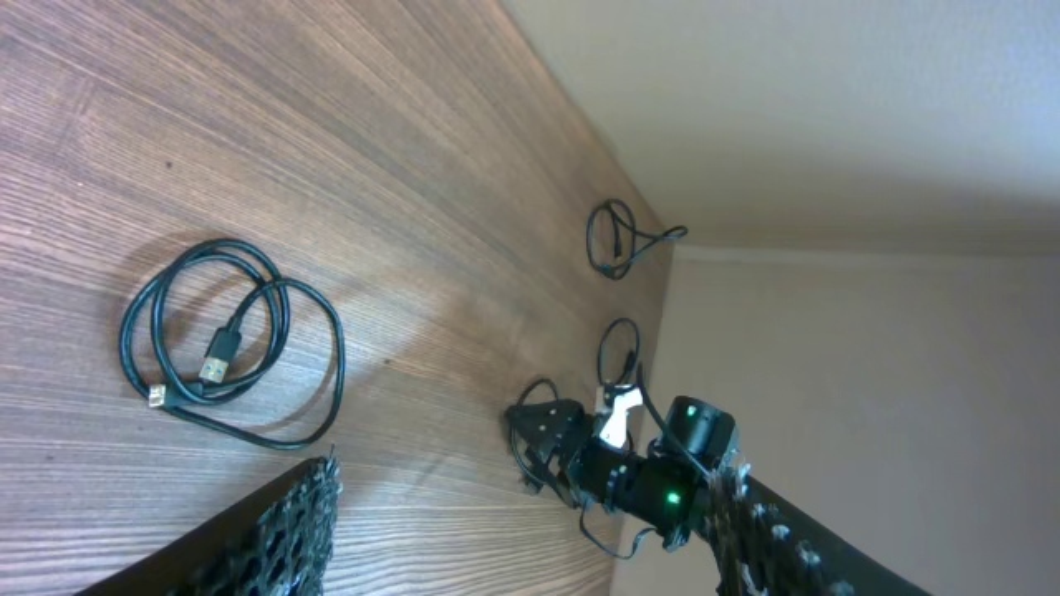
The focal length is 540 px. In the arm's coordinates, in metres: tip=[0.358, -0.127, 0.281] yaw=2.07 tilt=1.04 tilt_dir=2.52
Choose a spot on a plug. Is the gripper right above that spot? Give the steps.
Plug: at (226, 340)
Going straight down, the gripper lands at: (14, 339)
Error right in the image ≈ 0.090 m
Error up in the image ≈ -0.008 m
Image right, in the arm's axes = (cos(yaw), sin(yaw)) = (cos(2.07), sin(2.07)) = (-0.479, 0.878)
Image up, in the arm's axes = (-sin(yaw), cos(yaw)) = (-0.878, -0.479)
Move = error right × image right + error up × image up = 0.090 × (-0.479, 0.878) + (-0.008) × (-0.878, -0.479) = (-0.036, 0.083) m
New position = tip + move = (0.358, -0.127) + (-0.036, 0.083) = (0.322, -0.044) m
Length of the move = √((-0.036)² + 0.083²) = 0.090 m
Lined up (within 0.02 m)? 0.090 ≥ 0.02, so no
